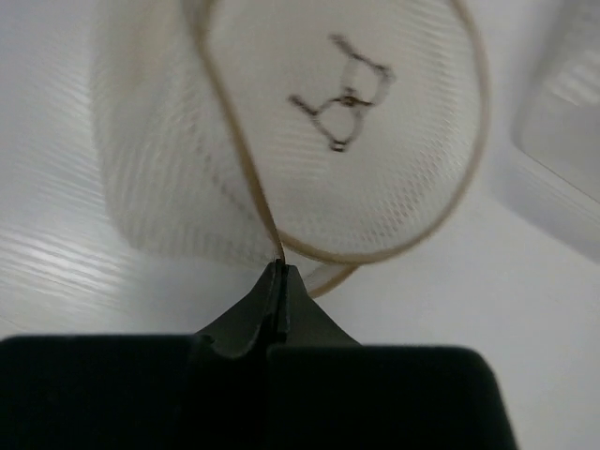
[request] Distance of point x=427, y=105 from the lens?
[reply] 0.243 m
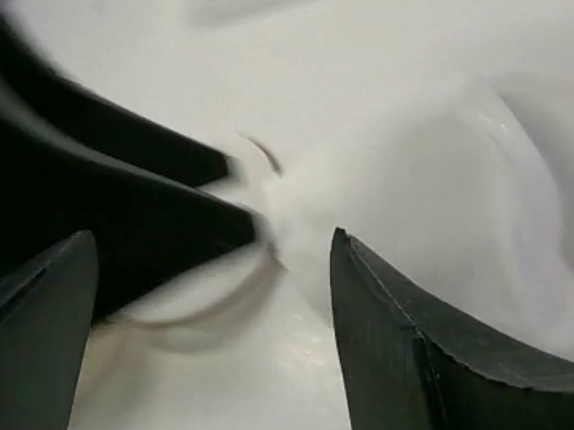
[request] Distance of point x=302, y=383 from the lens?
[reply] 0.371 m
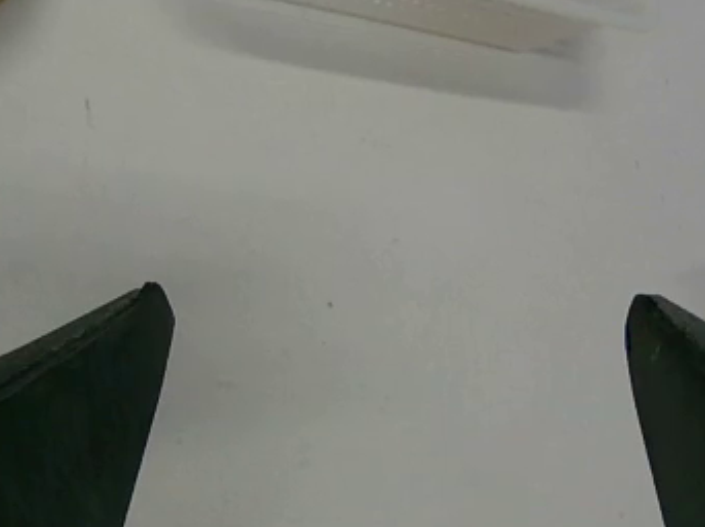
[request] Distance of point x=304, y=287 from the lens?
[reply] 0.450 m
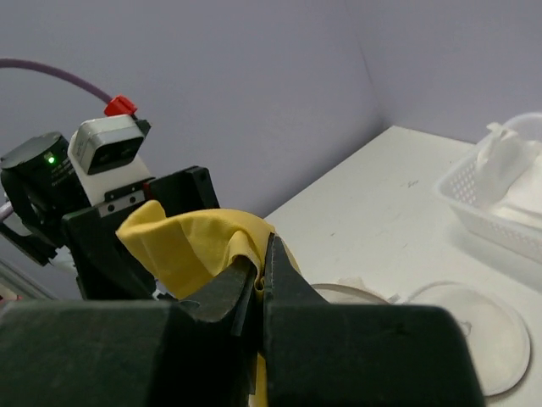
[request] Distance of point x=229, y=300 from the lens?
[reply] 0.077 m
